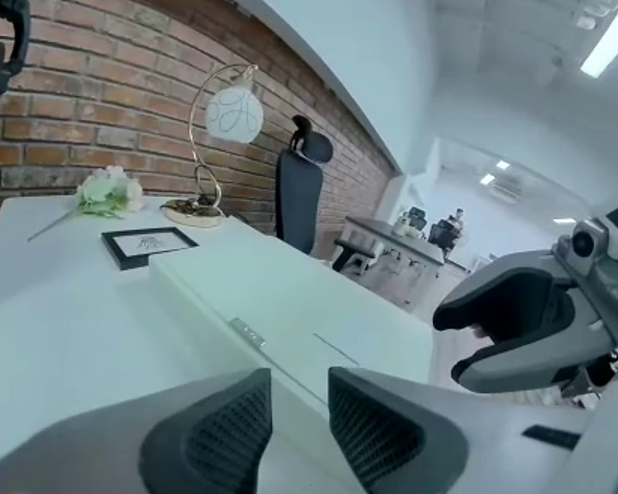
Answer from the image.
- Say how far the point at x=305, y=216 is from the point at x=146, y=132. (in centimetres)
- 72.7 centimetres
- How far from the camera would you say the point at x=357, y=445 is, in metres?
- 0.073 metres
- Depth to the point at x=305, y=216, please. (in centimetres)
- 107.2 centimetres
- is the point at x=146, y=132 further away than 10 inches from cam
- yes
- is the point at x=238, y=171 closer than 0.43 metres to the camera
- no
